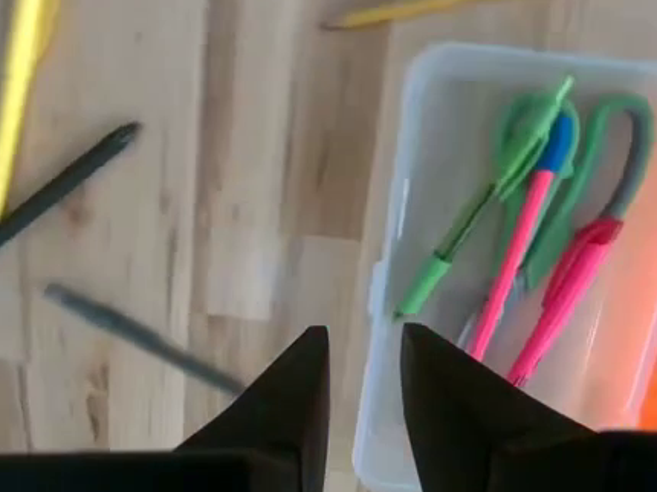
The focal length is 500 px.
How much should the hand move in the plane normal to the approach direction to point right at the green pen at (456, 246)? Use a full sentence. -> The in-plane displacement from the gripper axis to the green pen at (456, 246) amounts to 5.9 cm right and 2.3 cm down.
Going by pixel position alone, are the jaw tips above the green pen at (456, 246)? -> No.
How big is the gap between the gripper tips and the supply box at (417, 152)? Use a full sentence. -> The distance separating the supply box at (417, 152) from the fingertips is 15.5 cm.
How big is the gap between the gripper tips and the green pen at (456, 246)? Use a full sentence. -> The distance separating the green pen at (456, 246) from the fingertips is 14.7 cm.
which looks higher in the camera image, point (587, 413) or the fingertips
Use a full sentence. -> The fingertips are higher in the camera image.
